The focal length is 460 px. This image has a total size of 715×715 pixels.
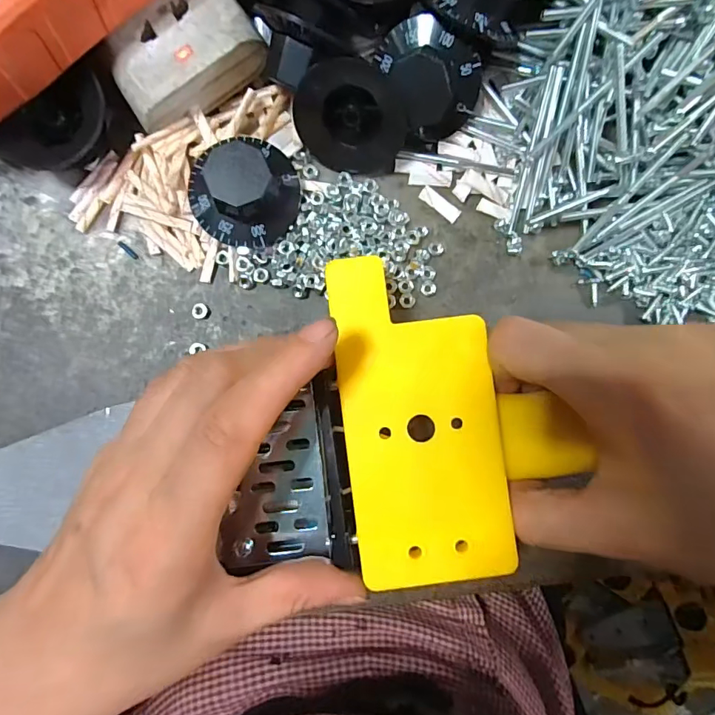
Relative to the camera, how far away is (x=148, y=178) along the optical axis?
0.206 metres

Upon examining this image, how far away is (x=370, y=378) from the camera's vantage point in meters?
0.174

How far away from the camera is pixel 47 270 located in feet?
0.684

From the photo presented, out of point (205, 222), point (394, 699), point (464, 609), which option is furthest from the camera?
point (464, 609)

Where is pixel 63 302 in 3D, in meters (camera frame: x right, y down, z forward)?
(-0.134, -0.025, 0.209)

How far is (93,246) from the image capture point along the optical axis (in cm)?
21.1

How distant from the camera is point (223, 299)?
214 millimetres

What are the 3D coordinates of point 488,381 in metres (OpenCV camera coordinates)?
(0.050, 0.009, 0.174)

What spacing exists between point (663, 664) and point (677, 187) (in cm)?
104.4

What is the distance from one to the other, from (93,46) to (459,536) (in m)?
0.241

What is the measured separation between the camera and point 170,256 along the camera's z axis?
0.211 metres

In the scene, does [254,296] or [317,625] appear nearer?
[254,296]

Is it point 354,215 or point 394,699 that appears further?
point 394,699

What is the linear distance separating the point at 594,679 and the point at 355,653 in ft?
2.922

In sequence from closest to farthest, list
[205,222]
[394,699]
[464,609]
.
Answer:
[205,222] → [394,699] → [464,609]

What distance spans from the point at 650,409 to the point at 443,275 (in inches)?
4.37

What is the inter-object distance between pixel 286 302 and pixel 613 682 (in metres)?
1.105

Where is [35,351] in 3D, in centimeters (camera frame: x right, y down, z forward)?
(-14.5, -0.3, 20.6)

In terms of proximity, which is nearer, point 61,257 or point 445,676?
point 61,257

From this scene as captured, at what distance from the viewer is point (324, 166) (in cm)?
22.0

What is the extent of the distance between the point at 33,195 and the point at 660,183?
28.8 cm

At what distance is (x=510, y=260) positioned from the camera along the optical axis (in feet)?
0.733

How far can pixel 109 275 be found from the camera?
0.211 m
